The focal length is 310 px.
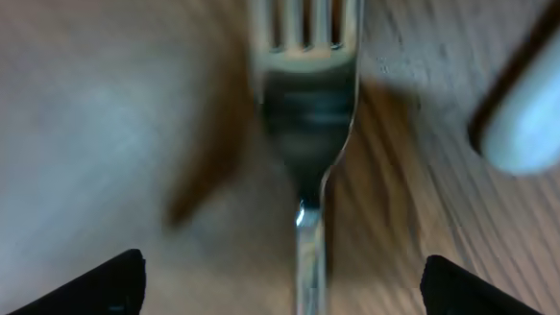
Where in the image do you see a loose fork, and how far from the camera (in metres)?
[307,95], 0.075 metres

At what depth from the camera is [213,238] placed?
102mm

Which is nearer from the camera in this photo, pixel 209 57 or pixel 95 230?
pixel 209 57

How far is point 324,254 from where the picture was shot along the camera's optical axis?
0.103 meters

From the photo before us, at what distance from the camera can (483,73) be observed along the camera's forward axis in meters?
0.075

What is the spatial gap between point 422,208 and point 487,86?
0.039m

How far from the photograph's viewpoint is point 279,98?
0.076 m

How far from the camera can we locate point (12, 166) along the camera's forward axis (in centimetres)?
9.3

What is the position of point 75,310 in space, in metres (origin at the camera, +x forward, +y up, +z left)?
(0.066, -0.032, 0.043)

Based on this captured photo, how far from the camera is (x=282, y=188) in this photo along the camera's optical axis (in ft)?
0.304

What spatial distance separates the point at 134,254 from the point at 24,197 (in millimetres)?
42

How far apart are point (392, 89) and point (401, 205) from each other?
37mm

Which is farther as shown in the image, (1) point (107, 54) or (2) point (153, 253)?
(2) point (153, 253)

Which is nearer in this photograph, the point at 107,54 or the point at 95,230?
the point at 107,54

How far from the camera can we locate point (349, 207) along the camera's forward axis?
0.311ft

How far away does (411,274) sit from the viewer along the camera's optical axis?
4.19 inches

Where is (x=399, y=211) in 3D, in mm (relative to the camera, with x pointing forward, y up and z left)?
(95, -17, -37)

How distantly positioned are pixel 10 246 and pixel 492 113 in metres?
0.156
